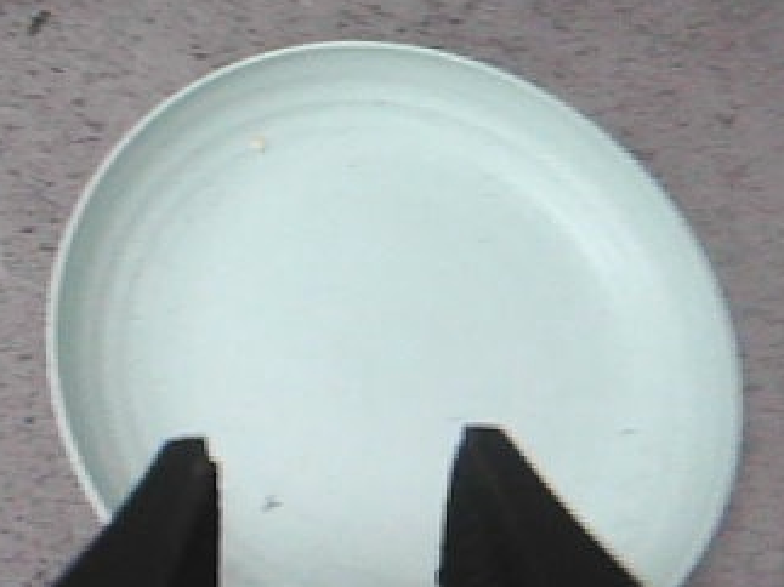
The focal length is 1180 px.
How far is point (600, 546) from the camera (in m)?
0.089
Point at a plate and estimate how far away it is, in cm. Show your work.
Location: (355, 253)
Edge pixels: (85, 491), (687, 225)
Size in the image = √((687 − 85)² + (491 − 225)²) = 658 px
Real size ≈ 20.2 cm
Depth = focal length × real size ÷ size in the image = 1180 × 20.2 ÷ 658 = 36.2 cm
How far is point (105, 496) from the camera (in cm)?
30.7
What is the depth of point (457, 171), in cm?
40.2
